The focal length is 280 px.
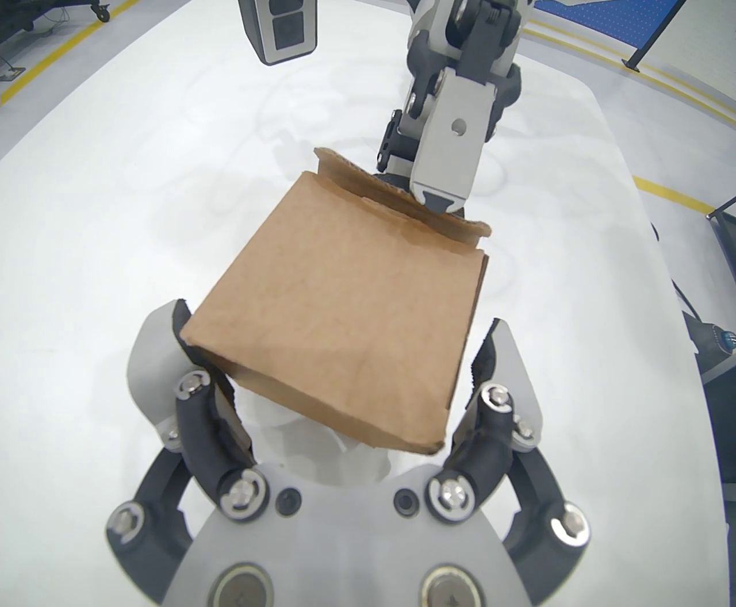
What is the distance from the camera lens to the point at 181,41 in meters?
0.279

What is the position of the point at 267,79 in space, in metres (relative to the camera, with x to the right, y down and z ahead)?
(-0.086, -0.233, 0.268)

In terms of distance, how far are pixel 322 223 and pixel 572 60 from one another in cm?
302.0

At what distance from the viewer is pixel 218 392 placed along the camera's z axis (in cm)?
8.3

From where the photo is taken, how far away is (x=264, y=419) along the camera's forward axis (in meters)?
0.144

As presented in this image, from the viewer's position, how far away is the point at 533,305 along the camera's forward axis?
0.667ft

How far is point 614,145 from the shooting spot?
33.5 centimetres

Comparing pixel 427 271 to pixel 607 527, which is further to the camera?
pixel 607 527

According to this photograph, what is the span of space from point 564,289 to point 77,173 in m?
0.388

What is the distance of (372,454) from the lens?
145mm

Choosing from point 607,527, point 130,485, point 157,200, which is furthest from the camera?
point 157,200

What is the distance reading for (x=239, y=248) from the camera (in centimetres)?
18.5

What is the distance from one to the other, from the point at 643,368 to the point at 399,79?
369mm

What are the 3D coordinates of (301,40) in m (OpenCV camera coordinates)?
(-0.028, -0.146, 0.141)

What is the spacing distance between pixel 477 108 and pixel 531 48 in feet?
9.339

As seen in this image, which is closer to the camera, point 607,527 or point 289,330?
point 289,330

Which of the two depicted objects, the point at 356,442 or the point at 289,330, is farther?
the point at 356,442

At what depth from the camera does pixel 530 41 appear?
191.3cm

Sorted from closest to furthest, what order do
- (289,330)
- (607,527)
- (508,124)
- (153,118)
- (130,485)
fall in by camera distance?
(289,330)
(130,485)
(607,527)
(153,118)
(508,124)

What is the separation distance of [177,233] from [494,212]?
9.91 inches

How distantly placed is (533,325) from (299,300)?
0.183 m

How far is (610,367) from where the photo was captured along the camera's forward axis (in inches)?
7.52

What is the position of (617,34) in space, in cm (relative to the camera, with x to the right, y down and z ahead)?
(211.6, -218.2, 184.8)
